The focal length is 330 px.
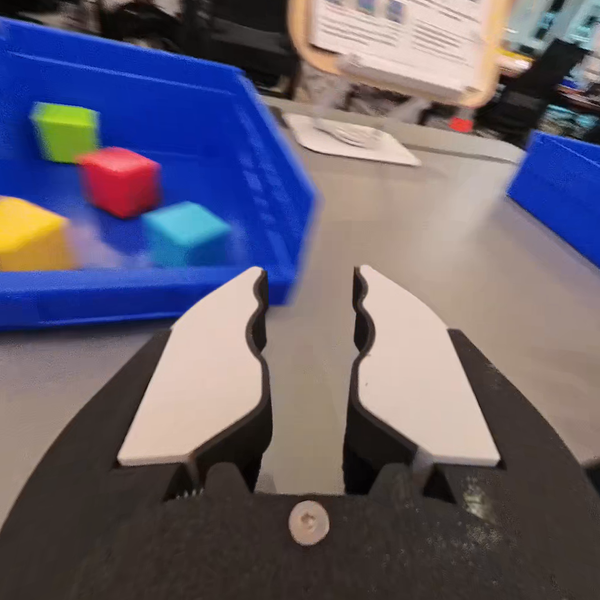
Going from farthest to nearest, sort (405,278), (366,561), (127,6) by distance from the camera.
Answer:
1. (127,6)
2. (405,278)
3. (366,561)

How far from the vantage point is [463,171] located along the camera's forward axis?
61.6 centimetres

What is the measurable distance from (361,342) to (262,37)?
1.983 meters

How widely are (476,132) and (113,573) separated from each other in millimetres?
4519

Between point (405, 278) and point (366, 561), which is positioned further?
point (405, 278)

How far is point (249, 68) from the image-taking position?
1.679 meters

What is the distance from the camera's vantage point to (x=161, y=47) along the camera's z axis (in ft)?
6.235

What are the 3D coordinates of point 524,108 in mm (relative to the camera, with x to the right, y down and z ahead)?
(1870, -1589, 2624)

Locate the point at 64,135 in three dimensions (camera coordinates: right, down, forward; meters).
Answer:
(-0.219, -0.154, 0.315)

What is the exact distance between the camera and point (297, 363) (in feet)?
0.743

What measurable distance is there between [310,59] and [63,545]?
493 millimetres

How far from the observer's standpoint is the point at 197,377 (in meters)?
0.079

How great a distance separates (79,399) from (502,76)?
3620mm

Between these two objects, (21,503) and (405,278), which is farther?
(405,278)

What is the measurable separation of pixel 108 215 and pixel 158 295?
153 millimetres

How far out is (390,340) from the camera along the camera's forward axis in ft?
0.290

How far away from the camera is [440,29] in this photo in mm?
449

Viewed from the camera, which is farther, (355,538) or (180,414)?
(180,414)

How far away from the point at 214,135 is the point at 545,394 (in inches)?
16.79

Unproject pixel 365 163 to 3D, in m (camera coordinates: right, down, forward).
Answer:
(0.109, -0.224, 0.531)

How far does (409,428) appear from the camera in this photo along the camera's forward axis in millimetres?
66

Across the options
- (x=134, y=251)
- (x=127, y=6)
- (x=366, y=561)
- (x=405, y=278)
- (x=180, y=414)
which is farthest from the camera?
(x=127, y=6)

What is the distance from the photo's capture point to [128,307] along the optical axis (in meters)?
0.190
